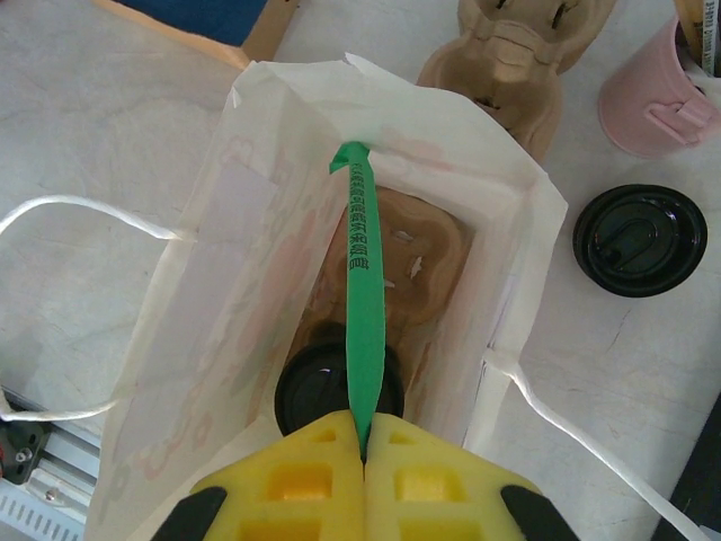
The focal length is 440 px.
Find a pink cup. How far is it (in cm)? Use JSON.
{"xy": [655, 113], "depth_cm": 31.9}
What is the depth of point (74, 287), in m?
0.453
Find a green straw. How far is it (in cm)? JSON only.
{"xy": [364, 318], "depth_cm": 9.9}
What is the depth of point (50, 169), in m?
0.458
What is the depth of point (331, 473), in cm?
6.9
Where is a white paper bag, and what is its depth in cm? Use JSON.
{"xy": [229, 292], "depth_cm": 21.0}
